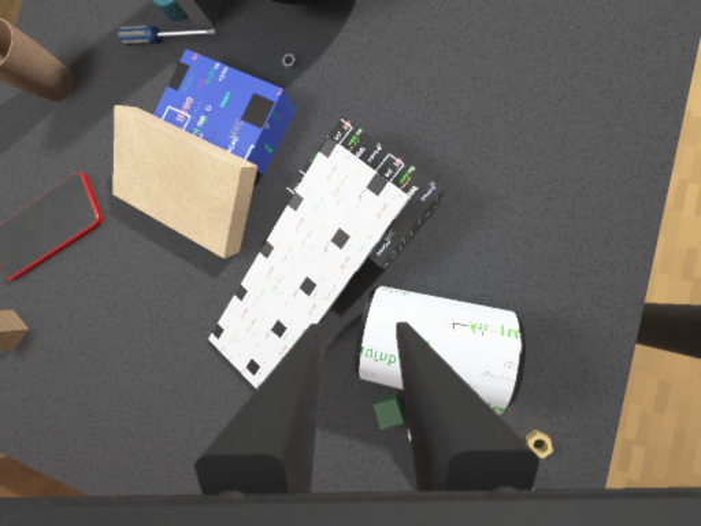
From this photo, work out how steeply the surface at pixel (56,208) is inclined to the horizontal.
0 degrees
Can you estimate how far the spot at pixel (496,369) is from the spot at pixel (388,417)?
107 mm
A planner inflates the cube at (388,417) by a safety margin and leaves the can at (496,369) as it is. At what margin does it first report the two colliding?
18 mm
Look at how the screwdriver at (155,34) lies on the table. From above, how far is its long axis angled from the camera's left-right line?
7 degrees
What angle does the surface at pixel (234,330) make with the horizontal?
16 degrees
